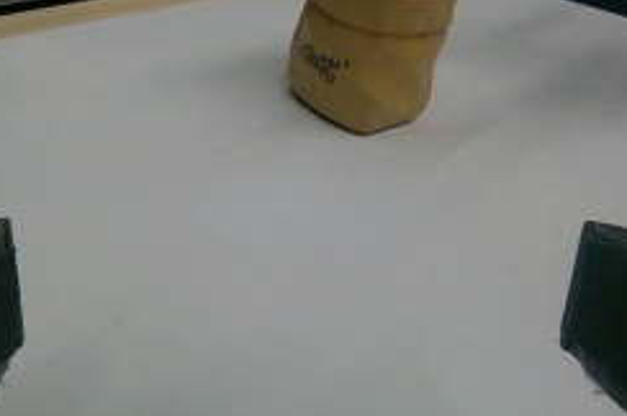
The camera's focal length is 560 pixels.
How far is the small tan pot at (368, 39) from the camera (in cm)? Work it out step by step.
Actual span ≈ 7.5 cm
Edge pixels: (299, 24), (433, 62)
Span in the image = √((433 − 299)² + (62 − 24)²) = 139 px
Distance = focal length × actual span ÷ span in the image = 560 × 7.5 ÷ 139 = 30.2 cm
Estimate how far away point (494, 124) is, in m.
0.343
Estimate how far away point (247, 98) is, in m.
0.338
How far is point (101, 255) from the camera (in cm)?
22.4
